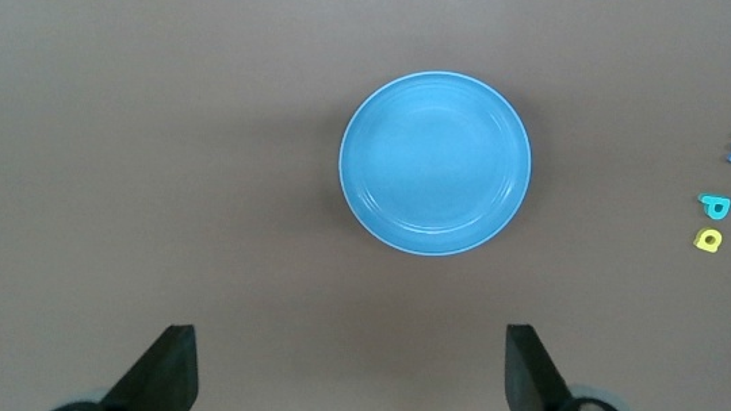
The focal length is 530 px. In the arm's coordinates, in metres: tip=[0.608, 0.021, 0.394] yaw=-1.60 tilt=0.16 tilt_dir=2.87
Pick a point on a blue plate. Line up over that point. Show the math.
Blue plate: at (433, 152)
Where the gripper would land: (389, 108)
Gap right in the picture ≈ 0.045 m
Gap up in the picture ≈ -0.048 m
Picture right, in the arm's axes = (cos(yaw), sin(yaw)) = (cos(-1.60), sin(-1.60)) = (-0.029, -1.000)
Picture up, in the arm's axes = (-sin(yaw), cos(yaw)) = (1.000, -0.029)
Move = gap right * picture right + gap up * picture up = 0.045 * (-0.029, -1.000) + (-0.048) * (1.000, -0.029) = (-0.049, -0.044) m
New position = tip + move = (0.608, 0.021) + (-0.049, -0.044) = (0.559, -0.023) m
Length of the move = sqrt((-0.049)^2 + (-0.044)^2) = 0.066 m
Lined up before moving (within 0.02 m)? 0.066 >= 0.02, so no
